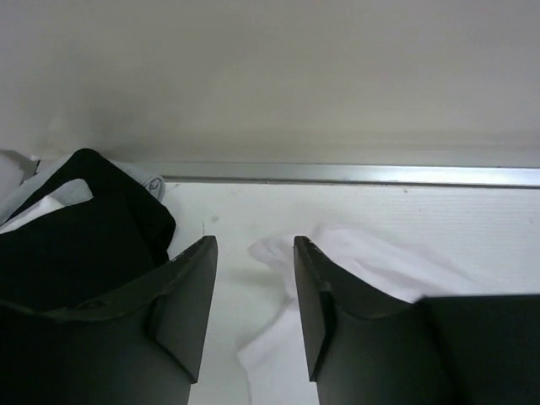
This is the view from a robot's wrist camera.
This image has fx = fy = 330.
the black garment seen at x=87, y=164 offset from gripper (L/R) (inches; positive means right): -8
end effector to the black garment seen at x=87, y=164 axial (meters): 0.20
